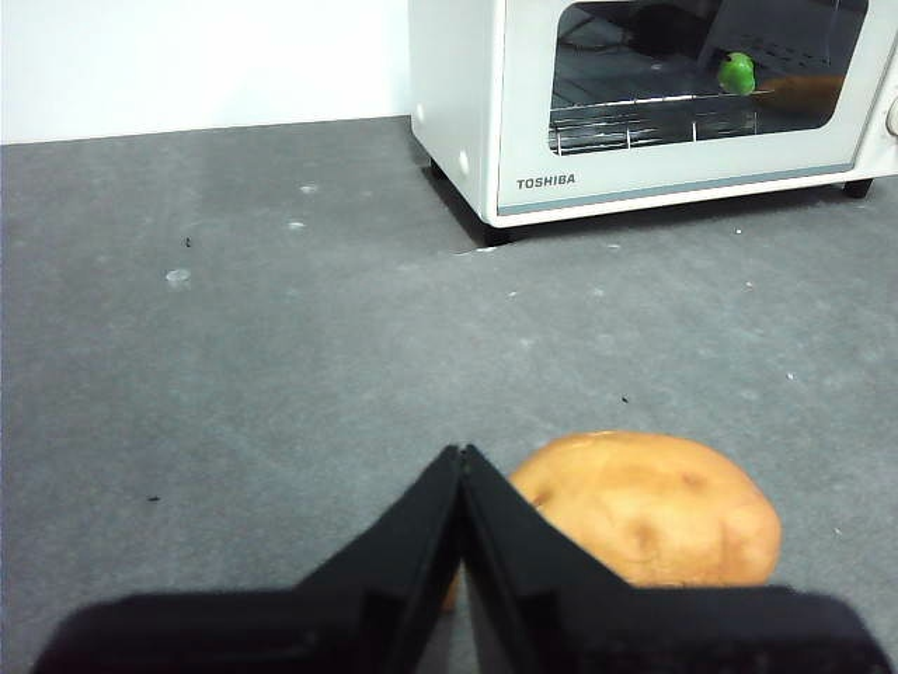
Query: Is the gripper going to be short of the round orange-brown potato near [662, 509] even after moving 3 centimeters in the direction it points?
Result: yep
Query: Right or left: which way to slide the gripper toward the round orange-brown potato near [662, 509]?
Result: Easy: right.
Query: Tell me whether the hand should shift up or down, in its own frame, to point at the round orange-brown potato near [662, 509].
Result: Shift down.
